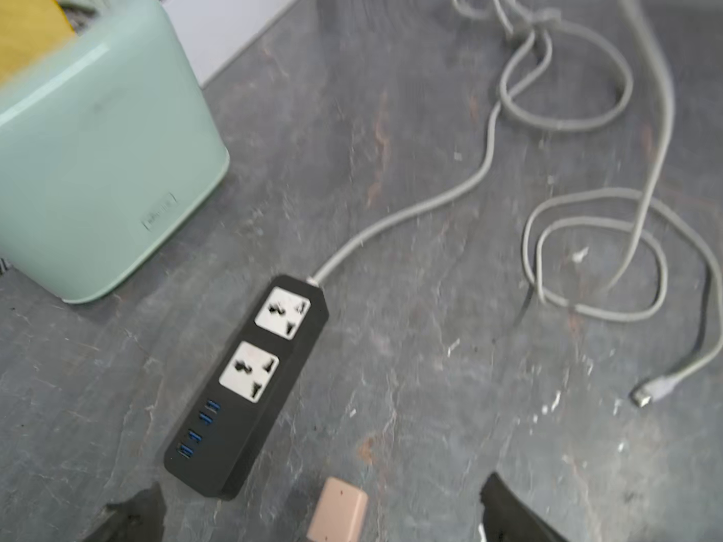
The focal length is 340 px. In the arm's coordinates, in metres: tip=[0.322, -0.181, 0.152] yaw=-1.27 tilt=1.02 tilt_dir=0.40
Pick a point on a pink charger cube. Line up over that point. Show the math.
Pink charger cube: pixel (336, 530)
Where the gripper would land: (352, 515)
Offset right in the picture ≈ -0.009 m
Offset up in the picture ≈ -0.007 m
Picture right, in the arm's axes = (cos(yaw), sin(yaw)) = (cos(-1.27), sin(-1.27)) = (0.296, -0.955)
Picture up, in the arm's axes = (-sin(yaw), cos(yaw)) = (0.955, 0.296)
Move = offset right · picture right + offset up · picture up = -0.009 · (0.296, -0.955) + (-0.007) · (0.955, 0.296) = (-0.009, 0.007) m
Target = tip + move = (0.322, -0.181) + (-0.009, 0.007) = (0.313, -0.174) m
Length of the move = √((-0.009)² + 0.007²) = 0.011 m
Lined up already (within 0.02 m)? 0.011 < 0.02, so yes
